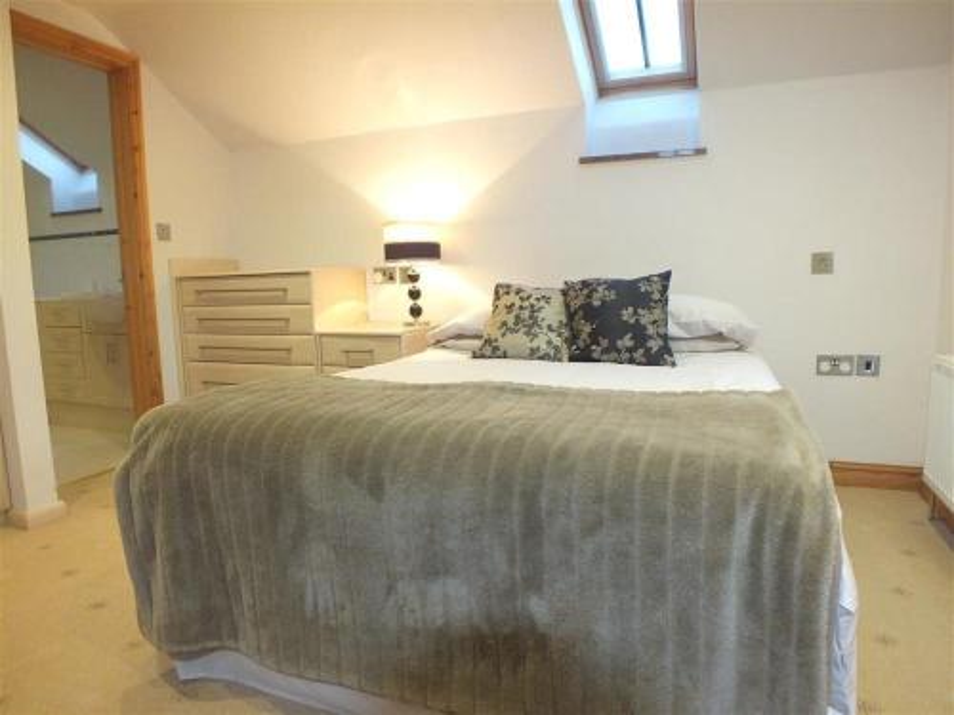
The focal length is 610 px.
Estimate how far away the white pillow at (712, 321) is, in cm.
237.1
